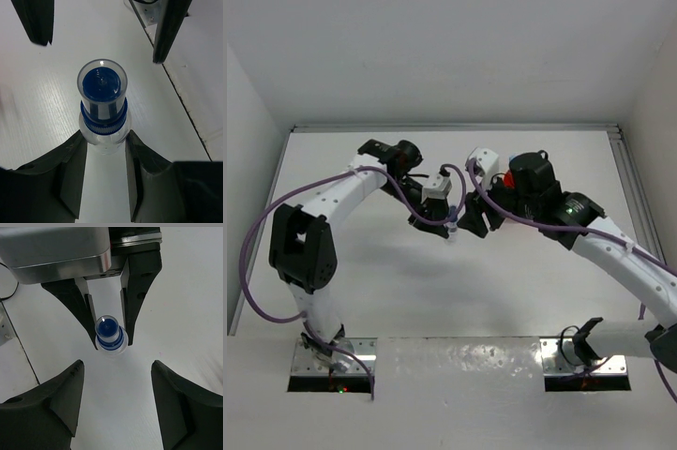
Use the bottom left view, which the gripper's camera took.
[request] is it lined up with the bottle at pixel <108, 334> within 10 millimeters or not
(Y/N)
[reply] N
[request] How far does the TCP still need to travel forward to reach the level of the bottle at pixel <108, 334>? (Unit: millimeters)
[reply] 9 millimeters
